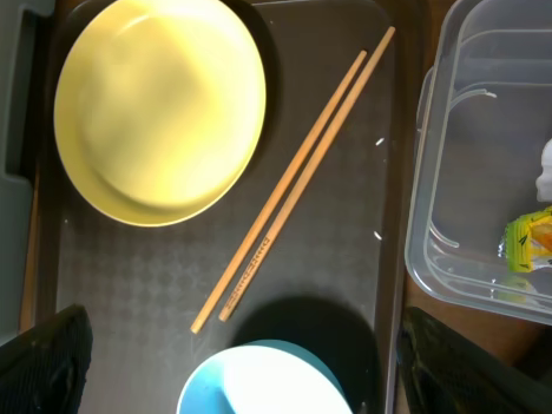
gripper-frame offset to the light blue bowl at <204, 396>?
1.0 inches to the left, 6.7 inches down and 4.6 inches forward
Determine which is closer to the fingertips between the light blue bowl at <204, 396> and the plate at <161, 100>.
light blue bowl
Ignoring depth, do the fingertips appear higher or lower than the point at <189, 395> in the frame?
higher
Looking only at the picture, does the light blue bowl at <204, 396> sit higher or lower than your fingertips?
lower
